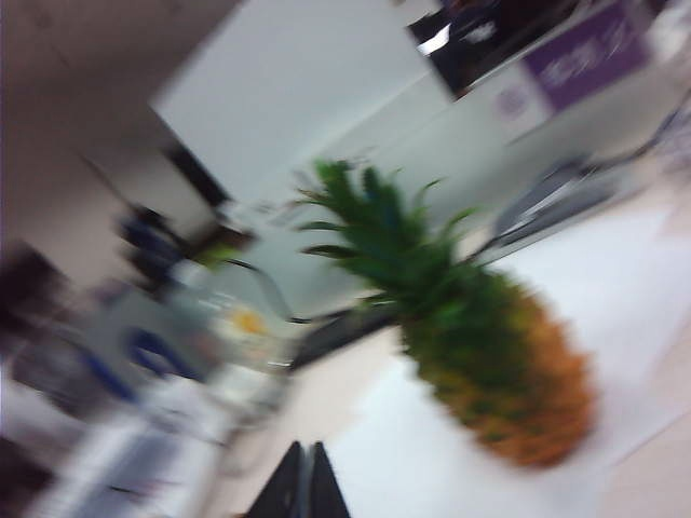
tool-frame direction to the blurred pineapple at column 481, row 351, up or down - down
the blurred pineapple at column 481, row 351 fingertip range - 19 cm
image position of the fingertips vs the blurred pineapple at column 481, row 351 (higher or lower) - lower
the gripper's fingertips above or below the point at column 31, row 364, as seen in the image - below
